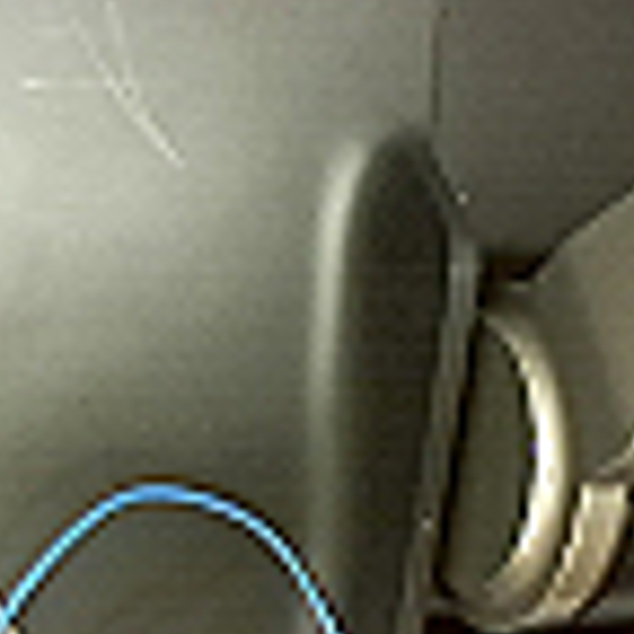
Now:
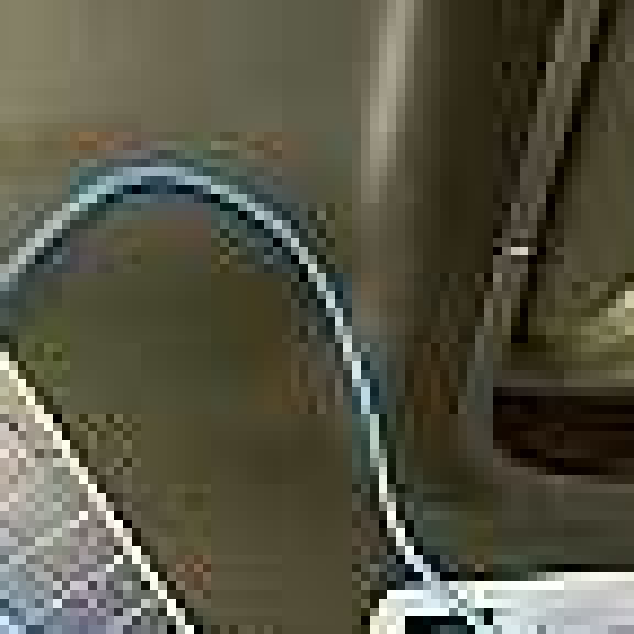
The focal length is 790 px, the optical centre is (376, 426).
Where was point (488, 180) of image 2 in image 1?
[404, 472]
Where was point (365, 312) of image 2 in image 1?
[316, 575]
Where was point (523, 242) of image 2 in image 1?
[430, 516]
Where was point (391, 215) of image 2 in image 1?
[332, 499]
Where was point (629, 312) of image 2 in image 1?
[515, 577]
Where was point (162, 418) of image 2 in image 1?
out of view
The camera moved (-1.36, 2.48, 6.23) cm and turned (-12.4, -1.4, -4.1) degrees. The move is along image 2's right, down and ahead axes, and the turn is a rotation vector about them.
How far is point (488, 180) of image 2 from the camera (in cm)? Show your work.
Match in image 1: (404, 472)
Lens distortion: small
With the camera's turn undone = (404, 472) rotated by (12.4, 1.4, 4.1) degrees = (427, 303)
Disparity in y = 303 - 180 = 123 px
Pixels from centre = 303 - 426 = -123 px
Depth = (focal length * move down - pixels from centre * move ahead) / disparity = (790 * 2.48 - (-123) * 6.23) / 123 = (1959.2 - (-766.29)) / 123 = 2725.49 / 123 = 22.2 cm
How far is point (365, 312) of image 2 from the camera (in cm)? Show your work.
Match in image 1: (316, 575)
Lens distortion: small
With the camera's turn undone = (316, 575) rotated by (12.4, 1.4, 4.1) degrees = (332, 398)
Disparity in y = 398 - 312 = 86 px
Pixels from centre = 398 - 426 = -28 px
Depth = (focal length * move down - pixels from centre * move ahead) / disparity = (790 * 2.48 - (-28) * 6.23) / 86 = (1959.2 - (-174.44)) / 86 = 2133.64 / 86 = 24.8 cm
